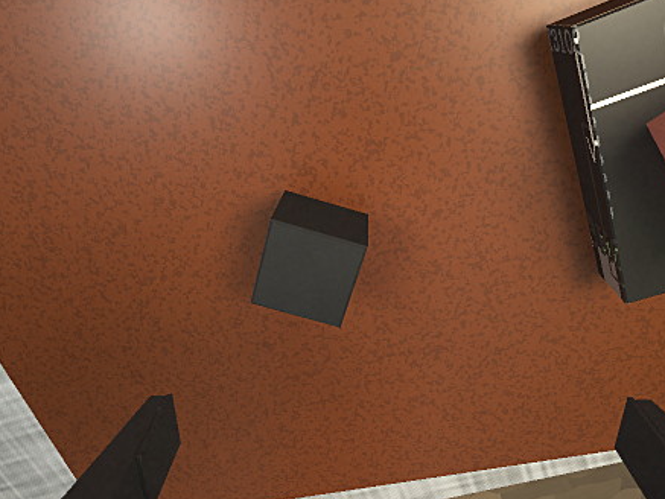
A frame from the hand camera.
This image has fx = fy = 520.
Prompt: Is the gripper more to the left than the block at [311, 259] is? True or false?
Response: False.

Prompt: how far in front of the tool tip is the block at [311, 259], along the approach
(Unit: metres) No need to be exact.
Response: 0.09 metres.

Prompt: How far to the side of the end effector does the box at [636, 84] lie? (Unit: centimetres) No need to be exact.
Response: Right: 9 centimetres.

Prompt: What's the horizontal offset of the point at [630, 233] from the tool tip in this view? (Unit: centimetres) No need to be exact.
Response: Right: 10 centimetres.

